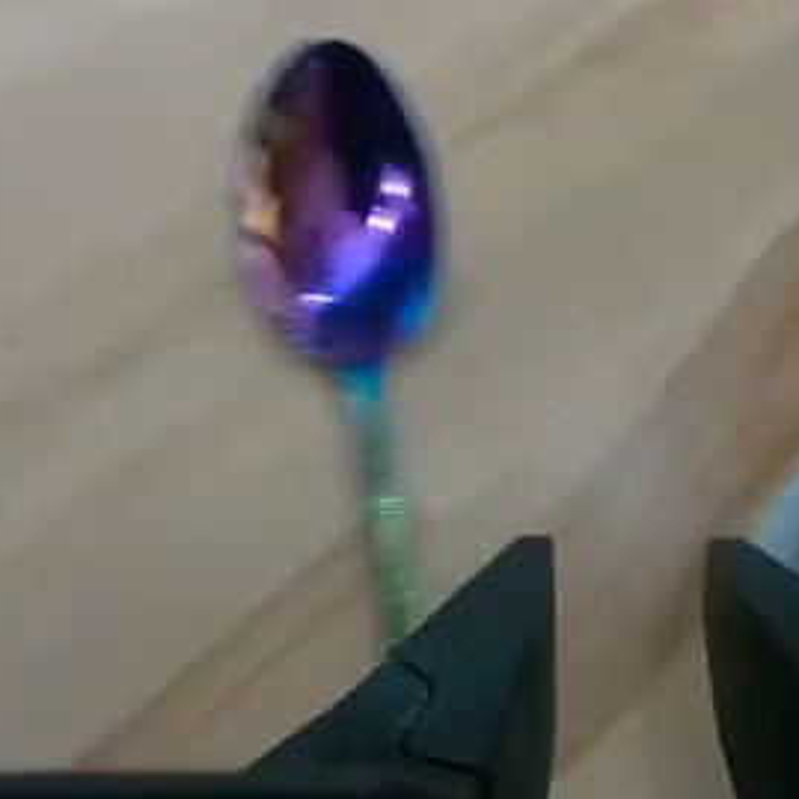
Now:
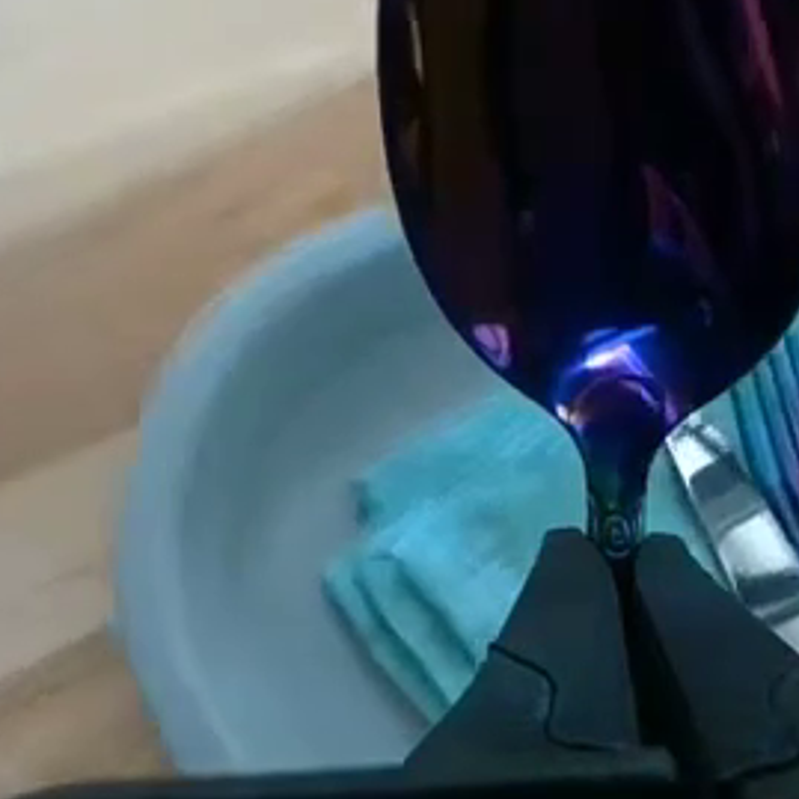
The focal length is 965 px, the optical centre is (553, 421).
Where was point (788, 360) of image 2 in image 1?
out of view
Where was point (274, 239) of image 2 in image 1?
[716, 484]
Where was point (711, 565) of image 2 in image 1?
out of view
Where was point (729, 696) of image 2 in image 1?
on the gripper
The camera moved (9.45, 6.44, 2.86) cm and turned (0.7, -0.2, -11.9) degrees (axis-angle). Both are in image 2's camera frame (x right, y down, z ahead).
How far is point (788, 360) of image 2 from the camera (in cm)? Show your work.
Match in image 1: out of view, so can't triangulate
Estimated depth ≈ 22.9 cm
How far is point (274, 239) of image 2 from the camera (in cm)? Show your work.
Match in image 1: (716, 484)
Lens distortion: small
Corrected for the turn = (716, 484) rotated by (-0.7, 0.2, 11.9) degrees = (702, 528)
Parallax in x = 702 - 274 = 428 px
Pixels from centre = 702 - 553 = 149 px
Depth = (focal length · move right - pixels from centre · move ahead) / parallax = (965 · 9.45 - 149 · 2.86) / 428 = (9119.25 - 426.14) / 428 = 8693.11 / 428 = 20.3 cm
